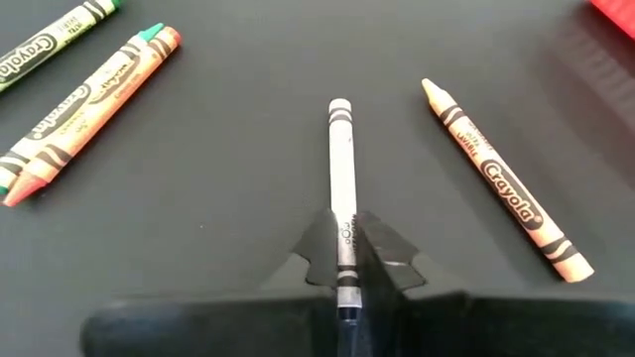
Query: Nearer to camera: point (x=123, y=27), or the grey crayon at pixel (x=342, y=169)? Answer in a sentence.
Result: Of the grey crayon at pixel (x=342, y=169) and point (x=123, y=27), the one nearer the lens is the grey crayon at pixel (x=342, y=169).
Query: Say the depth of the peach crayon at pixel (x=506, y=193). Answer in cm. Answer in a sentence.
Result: The camera sees the peach crayon at pixel (x=506, y=193) at a depth of 11.1 centimetres.
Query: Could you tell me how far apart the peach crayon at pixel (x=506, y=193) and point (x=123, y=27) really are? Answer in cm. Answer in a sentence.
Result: In the real scene, the peach crayon at pixel (x=506, y=193) and point (x=123, y=27) are separated by 17.2 centimetres, point to point.
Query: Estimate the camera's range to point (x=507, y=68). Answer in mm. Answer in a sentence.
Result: Point (x=507, y=68) is at a depth of 143 millimetres.
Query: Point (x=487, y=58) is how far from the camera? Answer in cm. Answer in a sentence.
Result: In camera coordinates, point (x=487, y=58) has a depth of 14.6 centimetres.
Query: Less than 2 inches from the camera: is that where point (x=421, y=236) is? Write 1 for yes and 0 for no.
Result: 0
